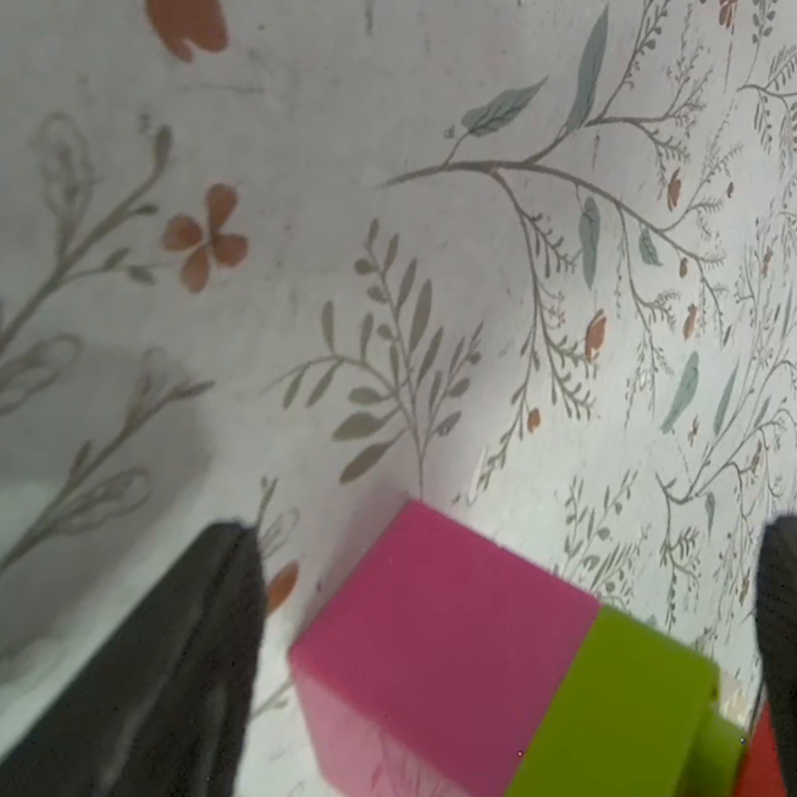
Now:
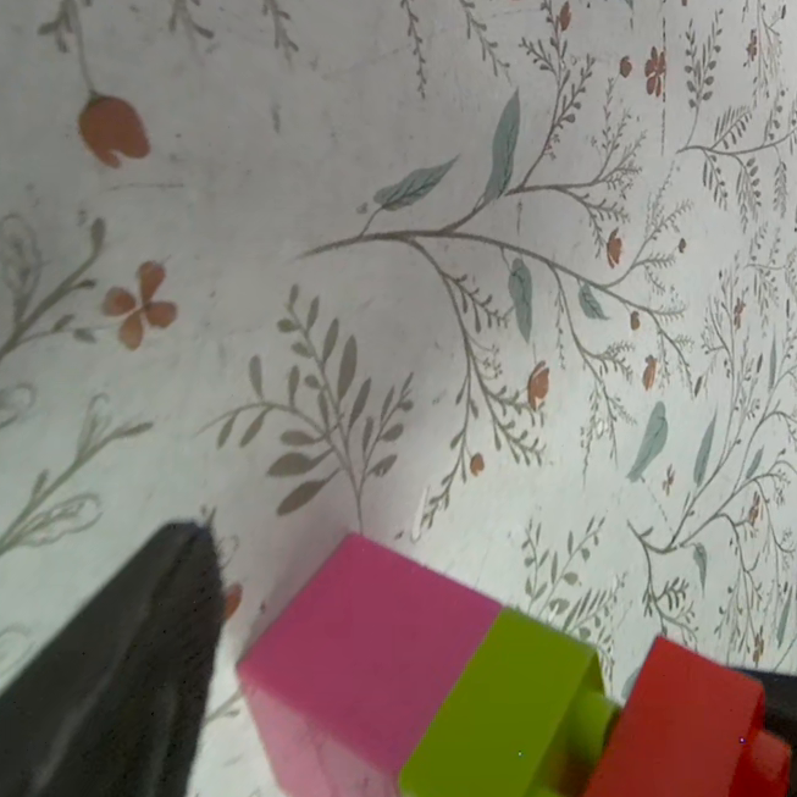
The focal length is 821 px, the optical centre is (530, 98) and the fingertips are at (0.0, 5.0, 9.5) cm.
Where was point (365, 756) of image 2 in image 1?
[445, 771]
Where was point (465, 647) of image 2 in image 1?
[564, 651]
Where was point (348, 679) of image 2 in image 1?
[420, 677]
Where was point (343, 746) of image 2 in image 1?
[416, 755]
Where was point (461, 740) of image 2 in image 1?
[567, 765]
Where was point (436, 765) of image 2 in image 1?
[535, 794]
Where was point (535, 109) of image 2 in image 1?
[621, 30]
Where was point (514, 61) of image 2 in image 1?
out of view
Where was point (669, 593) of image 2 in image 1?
[682, 543]
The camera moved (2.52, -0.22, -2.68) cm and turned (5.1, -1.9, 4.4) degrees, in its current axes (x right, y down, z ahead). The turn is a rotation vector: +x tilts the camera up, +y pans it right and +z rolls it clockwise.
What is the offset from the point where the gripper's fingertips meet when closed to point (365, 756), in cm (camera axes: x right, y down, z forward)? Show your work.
In image 1: (445, 771)
Lens distortion: small
With the camera's turn undone = (445, 771) rotated by (-5.1, 1.9, -4.4) degrees = (525, 906)
Parallax in x = 525 − 365 = 160 px
Pixels from centre = 525 − 530 = -5 px
Depth = (focal length × move right − pixels from centre × move ahead) ÷ parallax = (821 × 2.52 − (-5) × (-2.68)) ÷ 160 = (2068.92 − 13.4) ÷ 160 = 2055.52 ÷ 160 = 12.8 cm
Right of the camera ≈ -2.6 cm
Down from the camera ≈ 9.6 cm
From the fingertips = (right, down, depth) − fingertips = (-2.6, 9.6, 12.8) − (0.0, 5.0, 9.5) = (-2.6, 4.6, 3.3) cm
Would closing now pinch that exact spot? no
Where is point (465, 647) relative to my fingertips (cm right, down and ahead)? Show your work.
In image 1: (564, 651)
Lens distortion: small
With the camera's turn undone = (564, 651) rotated by (-5.1, 1.9, -4.4) degrees = (643, 760)
Parallax in x = 643 − 465 = 178 px
Pixels from centre = 643 − 530 = 113 px
Depth = (focal length × move right − pixels from centre × move ahead) ÷ parallax = (821 × 2.52 − 113 × (-2.68)) ÷ 178 = (2068.92 − (-302.84)) ÷ 178 = 2371.76 ÷ 178 = 13.3 cm
Right of the camera ≈ -1.0 cm
Down from the camera ≈ 8.3 cm
From the fingertips = (right, down, depth) − fingertips = (-1.0, 8.3, 13.3) − (0.0, 5.0, 9.5) = (-1.0, 3.3, 3.8) cm
Would closing now pinch that exact spot? no
